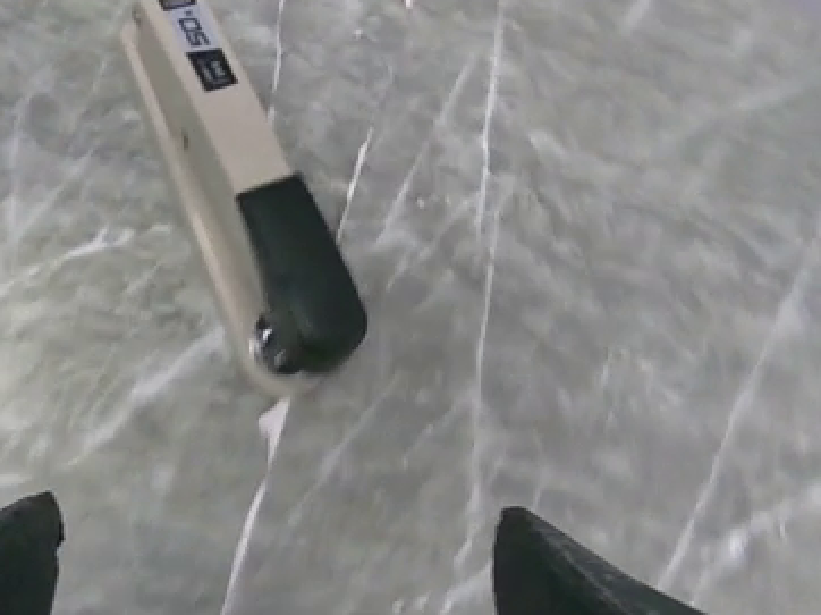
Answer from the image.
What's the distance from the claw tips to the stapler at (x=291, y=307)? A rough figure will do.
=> 15 cm
